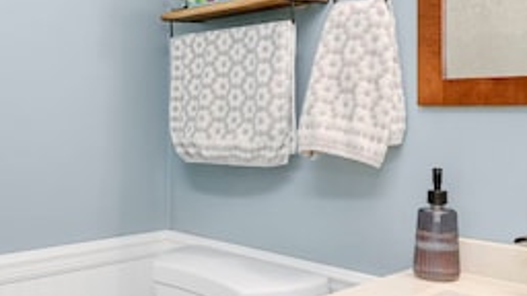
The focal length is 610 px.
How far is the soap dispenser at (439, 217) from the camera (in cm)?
120.1
